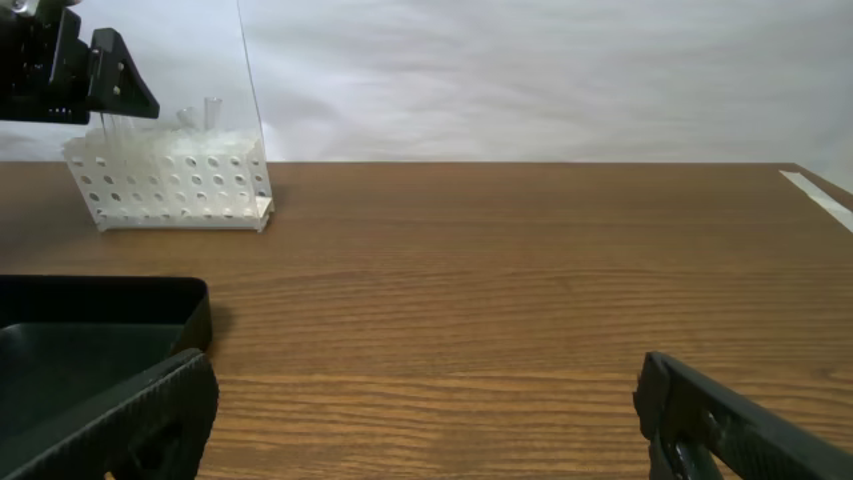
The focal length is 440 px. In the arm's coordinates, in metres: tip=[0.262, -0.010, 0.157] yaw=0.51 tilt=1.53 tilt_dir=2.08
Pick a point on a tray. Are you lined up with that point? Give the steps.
Tray: at (80, 339)
Spot straight below the gripper: below the image
Gap right in the image ~ -0.265 m
Gap up in the image ~ 0.171 m
Image right, in the arm's axes = (cos(yaw), sin(yaw)) = (cos(0.51), sin(0.51)) = (0.873, 0.488)
Image up, in the arm's axes = (-sin(yaw), cos(yaw)) = (-0.488, 0.873)
Move = gap right * image right + gap up * image up = -0.265 * (0.873, 0.488) + 0.171 * (-0.488, 0.873) = (-0.315, 0.020) m
Goal = tip + move = (0.262, -0.010) + (-0.315, 0.020) = (-0.053, 0.010) m
Distance to move = sqrt((-0.315)**2 + 0.020**2) = 0.316 m
Lined up (within 0.02 m)? 0.316 >= 0.02, so no
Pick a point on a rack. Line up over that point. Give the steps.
Rack: at (168, 190)
Spot straight below the gripper: below the image
Gap right in the image ~ -0.263 m
Gap up in the image ~ 0.328 m
Image right, in the arm's axes = (cos(yaw), sin(yaw)) = (cos(0.51), sin(0.51)) = (0.873, 0.488)
Image up, in the arm's axes = (-sin(yaw), cos(yaw)) = (-0.488, 0.873)
Move = gap right * image right + gap up * image up = -0.263 * (0.873, 0.488) + 0.328 * (-0.488, 0.873) = (-0.390, 0.158) m
Goal = tip + move = (0.262, -0.010) + (-0.390, 0.158) = (-0.128, 0.148) m
Distance to move = sqrt((-0.390)**2 + 0.158**2) = 0.421 m
Lined up before the move (within 0.02 m)? 0.421 >= 0.02, so no
